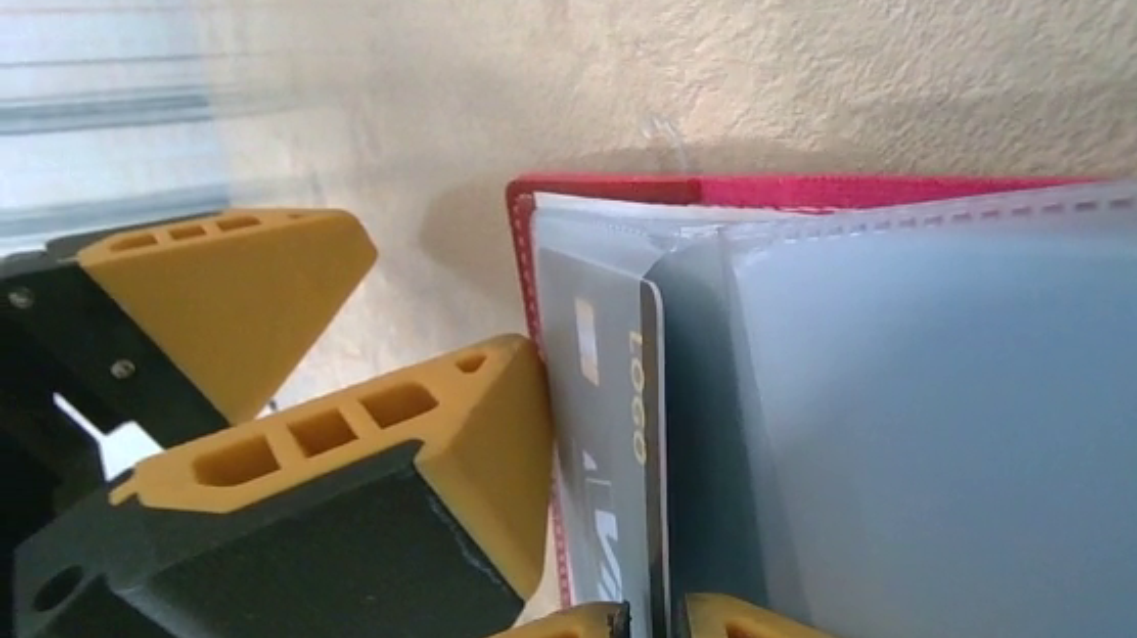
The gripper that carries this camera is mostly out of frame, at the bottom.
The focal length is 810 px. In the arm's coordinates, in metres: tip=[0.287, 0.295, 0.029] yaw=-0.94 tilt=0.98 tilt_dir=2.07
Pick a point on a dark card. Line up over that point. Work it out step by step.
Dark card: pixel (610, 450)
Going straight down, the gripper lands at: (662, 629)
Offset right in the image ≈ -0.022 m
Offset up in the image ≈ 0.012 m
Image right, in the arm's axes = (cos(yaw), sin(yaw)) = (cos(-0.94), sin(-0.94)) = (0.590, -0.808)
Image up, in the arm's axes = (-sin(yaw), cos(yaw)) = (0.808, 0.590)
Move = offset right × image right + offset up × image up = -0.022 × (0.590, -0.808) + 0.012 × (0.808, 0.590) = (-0.003, 0.025) m
Goal = tip + move = (0.287, 0.295) + (-0.003, 0.025) = (0.284, 0.320) m
Length of the move = √((-0.003)² + 0.025²) = 0.025 m
Lined up before the move (within 0.02 m)? 0.025 ≥ 0.02, so no
